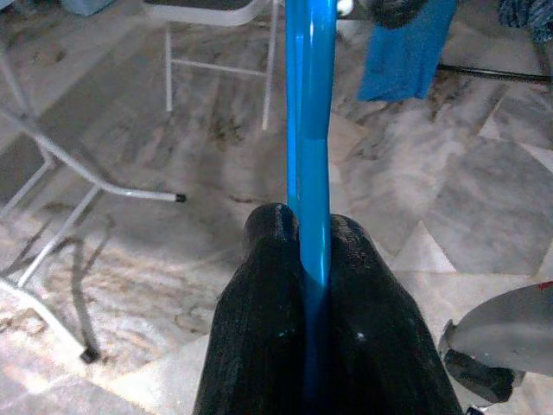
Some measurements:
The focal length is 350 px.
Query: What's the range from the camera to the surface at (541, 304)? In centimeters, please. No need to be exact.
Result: 32 centimeters from the camera.
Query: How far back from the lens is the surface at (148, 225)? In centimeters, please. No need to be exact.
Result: The camera is 99 centimeters from the surface at (148, 225).
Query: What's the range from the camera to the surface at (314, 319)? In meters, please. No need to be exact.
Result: 0.06 meters, roughly.
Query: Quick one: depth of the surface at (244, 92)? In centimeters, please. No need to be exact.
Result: About 129 centimeters from the camera.
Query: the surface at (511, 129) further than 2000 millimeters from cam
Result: no
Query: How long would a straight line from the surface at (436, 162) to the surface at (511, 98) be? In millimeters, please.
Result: It comes to 443 millimeters.
